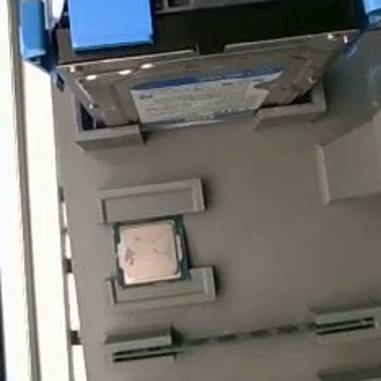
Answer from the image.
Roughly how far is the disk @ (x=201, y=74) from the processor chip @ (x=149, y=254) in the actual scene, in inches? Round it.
5 inches
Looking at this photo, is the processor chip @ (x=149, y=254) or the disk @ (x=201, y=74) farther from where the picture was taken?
The processor chip
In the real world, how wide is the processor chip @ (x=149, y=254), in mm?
38 millimetres
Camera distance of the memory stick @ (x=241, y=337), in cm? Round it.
34 centimetres
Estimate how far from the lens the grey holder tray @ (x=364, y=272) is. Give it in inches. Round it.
14 inches
